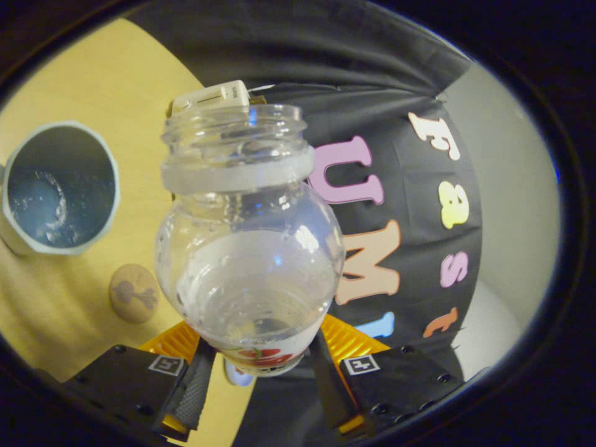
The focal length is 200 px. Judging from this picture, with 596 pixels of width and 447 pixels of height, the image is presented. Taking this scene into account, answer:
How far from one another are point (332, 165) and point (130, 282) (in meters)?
0.82

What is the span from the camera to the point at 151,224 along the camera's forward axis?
0.794 ft

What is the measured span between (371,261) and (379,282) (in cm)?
12.3

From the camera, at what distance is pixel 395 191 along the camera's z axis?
844 mm

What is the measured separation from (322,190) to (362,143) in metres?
0.34

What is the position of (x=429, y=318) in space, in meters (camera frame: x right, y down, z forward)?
(0.780, 0.593, 0.852)

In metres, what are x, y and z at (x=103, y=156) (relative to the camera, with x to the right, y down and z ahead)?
(-0.115, -0.050, 0.074)

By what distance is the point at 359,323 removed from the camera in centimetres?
81.4

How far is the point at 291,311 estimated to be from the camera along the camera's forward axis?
60mm

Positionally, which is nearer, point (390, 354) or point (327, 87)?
point (390, 354)

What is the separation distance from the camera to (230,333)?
0.188 feet

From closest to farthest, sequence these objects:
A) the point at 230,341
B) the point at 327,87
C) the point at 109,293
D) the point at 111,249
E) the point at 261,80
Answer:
the point at 230,341 → the point at 109,293 → the point at 111,249 → the point at 261,80 → the point at 327,87

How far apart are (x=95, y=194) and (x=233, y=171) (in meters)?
0.10

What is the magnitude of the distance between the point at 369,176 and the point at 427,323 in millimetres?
976

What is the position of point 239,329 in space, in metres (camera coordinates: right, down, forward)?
(-0.018, 0.040, 0.057)

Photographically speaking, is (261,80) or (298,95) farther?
(298,95)

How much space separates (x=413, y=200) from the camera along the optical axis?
2.793 feet

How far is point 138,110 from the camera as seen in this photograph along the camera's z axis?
0.657 ft

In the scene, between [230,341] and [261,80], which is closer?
[230,341]

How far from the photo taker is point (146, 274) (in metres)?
0.20

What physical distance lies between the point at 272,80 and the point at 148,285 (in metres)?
1.00

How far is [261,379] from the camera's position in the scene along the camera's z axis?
2.334ft

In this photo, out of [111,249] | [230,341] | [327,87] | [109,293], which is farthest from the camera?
[327,87]
